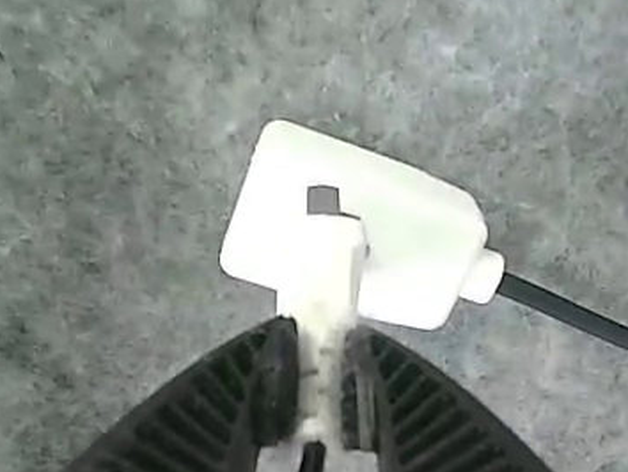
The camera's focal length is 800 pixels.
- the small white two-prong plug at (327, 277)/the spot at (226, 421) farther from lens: the small white two-prong plug at (327, 277)
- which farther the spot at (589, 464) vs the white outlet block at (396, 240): the spot at (589, 464)
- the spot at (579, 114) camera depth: 6.5 inches
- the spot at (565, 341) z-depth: 7.3 inches
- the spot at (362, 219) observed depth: 5.9 inches
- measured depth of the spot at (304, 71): 6.6 inches
